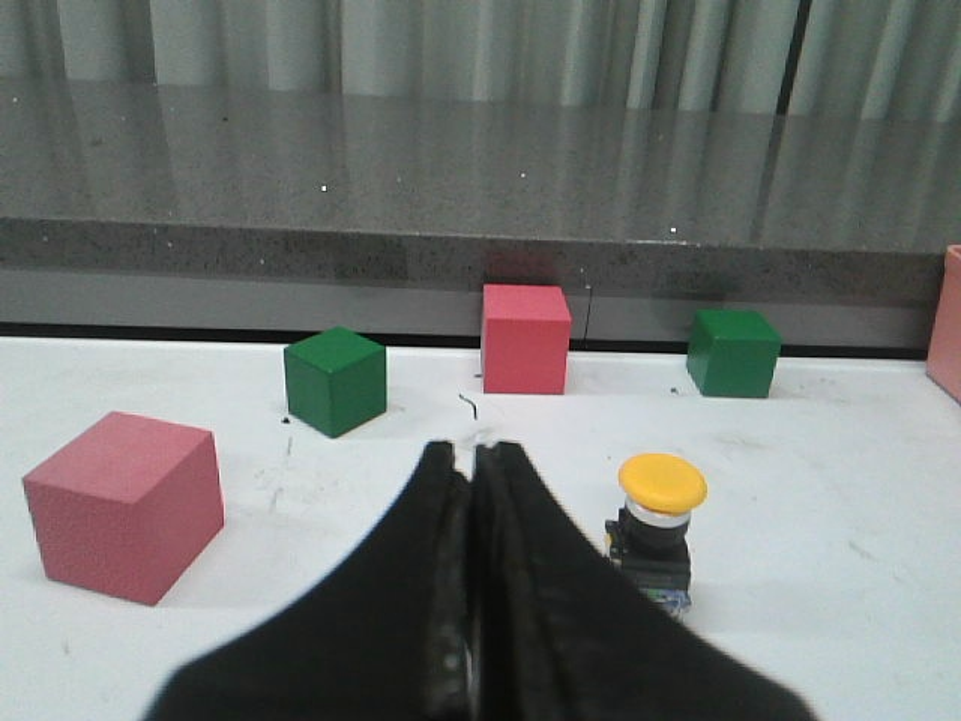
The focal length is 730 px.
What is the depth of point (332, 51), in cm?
115.1
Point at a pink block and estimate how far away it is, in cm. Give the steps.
Location: (125, 502)
Opposite edges: (25, 484), (221, 526)
Size in pixels = sqrt((221 - 25)^2 + (526 - 484)^2) = 200 px
Real size: about 9.3 cm
Distance = focal length * real size / size in pixels = 730 * 9.3 / 200 = 33.9 cm
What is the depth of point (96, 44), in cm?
108.8
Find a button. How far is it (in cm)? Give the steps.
Location: (658, 481)
Opposite edges: (620, 484), (706, 484)
Size in pixels = 706 - 620 = 86 px
Real size: about 3.7 cm
Distance = focal length * real size / size in pixels = 730 * 3.7 / 86 = 31.4 cm
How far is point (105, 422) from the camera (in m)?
0.374
